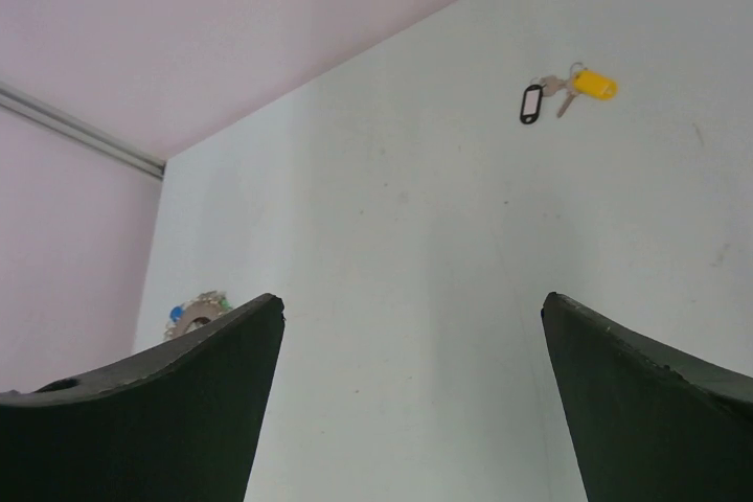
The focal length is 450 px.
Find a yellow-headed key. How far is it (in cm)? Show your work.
Pixel: (597, 86)
Endpoints: (574, 77), (615, 93)
Size in the image = √((615 - 574)² + (93 - 77)²) = 44 px
True size ≈ 4.6 cm
Depth = focal length · true size / size in the image = 450 · 4.6 / 44 = 47.0 cm
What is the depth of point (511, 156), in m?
0.491
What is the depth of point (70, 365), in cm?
73.3
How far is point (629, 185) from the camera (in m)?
0.416
